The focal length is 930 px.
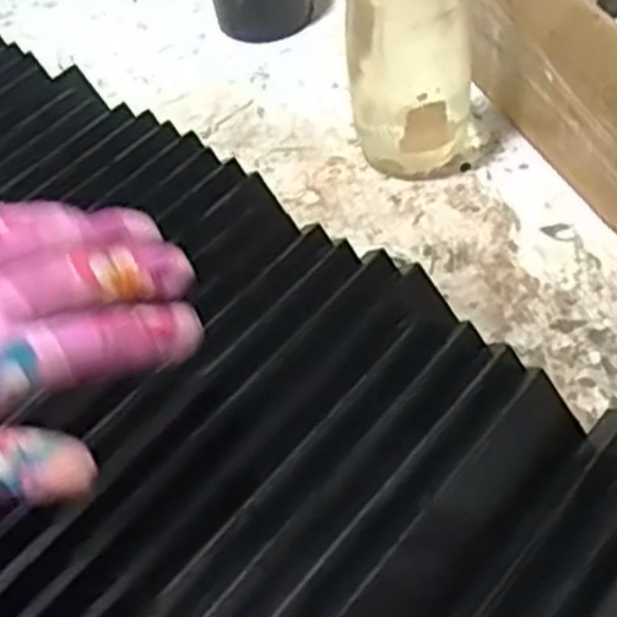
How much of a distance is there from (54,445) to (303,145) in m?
0.36

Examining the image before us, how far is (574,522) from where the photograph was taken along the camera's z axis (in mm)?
417

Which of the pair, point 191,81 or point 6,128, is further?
point 191,81

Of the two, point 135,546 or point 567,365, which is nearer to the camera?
point 135,546

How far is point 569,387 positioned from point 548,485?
77 millimetres

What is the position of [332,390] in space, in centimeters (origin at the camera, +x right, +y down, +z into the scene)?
(1.1, 3.8, 44.4)

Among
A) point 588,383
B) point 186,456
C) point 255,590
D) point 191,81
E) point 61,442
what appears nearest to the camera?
point 61,442

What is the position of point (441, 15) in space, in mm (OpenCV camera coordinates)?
(73, -161, 503)

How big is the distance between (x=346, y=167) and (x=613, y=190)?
0.17 m

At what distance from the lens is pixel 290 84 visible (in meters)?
0.68

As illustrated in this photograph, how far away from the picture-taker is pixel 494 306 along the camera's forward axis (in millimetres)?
527

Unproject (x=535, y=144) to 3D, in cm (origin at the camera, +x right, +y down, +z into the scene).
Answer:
(14.9, -10.8, 60.8)

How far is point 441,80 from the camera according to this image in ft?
1.78

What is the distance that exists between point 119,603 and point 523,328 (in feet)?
0.84

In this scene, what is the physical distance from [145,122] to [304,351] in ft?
0.73

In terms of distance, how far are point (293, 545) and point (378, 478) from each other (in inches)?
1.87

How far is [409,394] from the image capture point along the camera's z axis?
44.1 centimetres

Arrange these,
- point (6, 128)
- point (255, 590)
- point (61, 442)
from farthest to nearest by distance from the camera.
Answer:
point (6, 128)
point (255, 590)
point (61, 442)

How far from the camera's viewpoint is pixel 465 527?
1.377ft

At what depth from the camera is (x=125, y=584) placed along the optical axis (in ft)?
1.30

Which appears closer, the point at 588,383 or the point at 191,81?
the point at 588,383

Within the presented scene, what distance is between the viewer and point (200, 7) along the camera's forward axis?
0.76 m

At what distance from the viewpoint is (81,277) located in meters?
0.34
